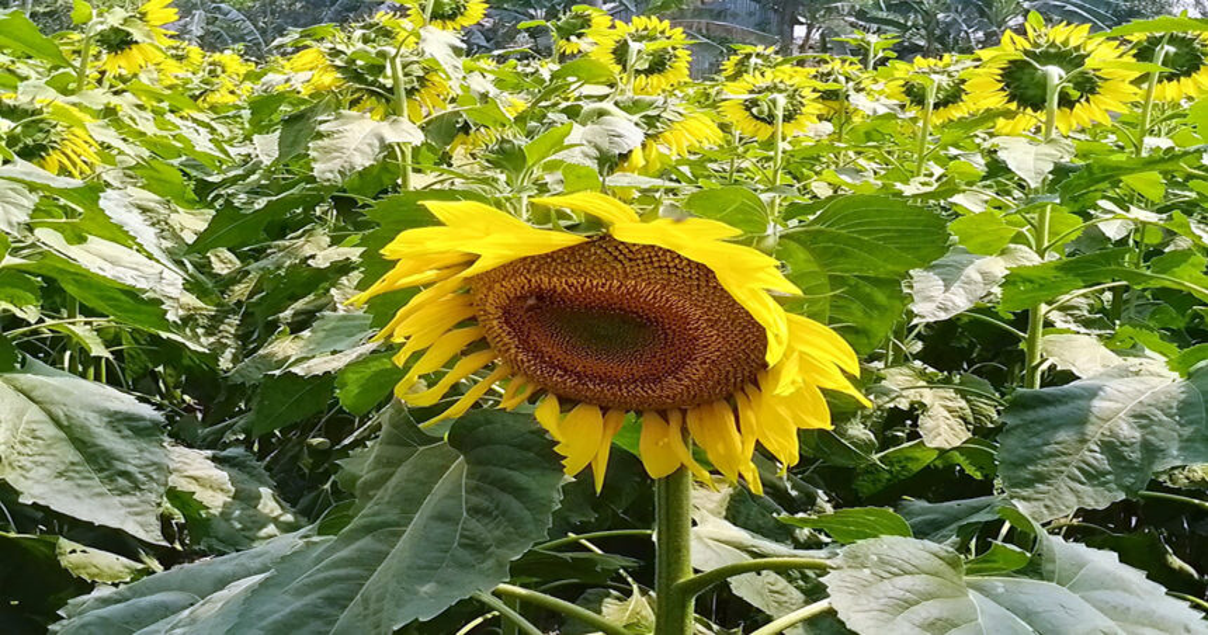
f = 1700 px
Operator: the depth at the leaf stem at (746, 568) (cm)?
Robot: 106.8cm.
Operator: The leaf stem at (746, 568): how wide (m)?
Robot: 0.007m.
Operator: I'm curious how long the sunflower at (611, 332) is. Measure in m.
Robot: 0.315m.
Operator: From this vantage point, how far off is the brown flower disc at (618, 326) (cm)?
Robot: 110.2cm.
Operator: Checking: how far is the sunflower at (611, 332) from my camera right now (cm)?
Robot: 110.7cm.
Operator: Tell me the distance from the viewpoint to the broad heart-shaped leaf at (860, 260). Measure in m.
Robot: 1.081m.
